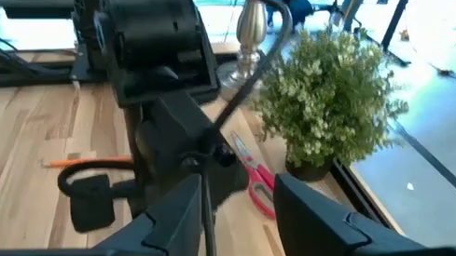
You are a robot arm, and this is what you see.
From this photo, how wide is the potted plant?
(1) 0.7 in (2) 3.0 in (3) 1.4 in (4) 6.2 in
4

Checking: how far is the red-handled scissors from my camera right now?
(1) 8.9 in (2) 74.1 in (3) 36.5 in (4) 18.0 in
4

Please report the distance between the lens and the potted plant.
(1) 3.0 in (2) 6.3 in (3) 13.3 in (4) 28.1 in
3

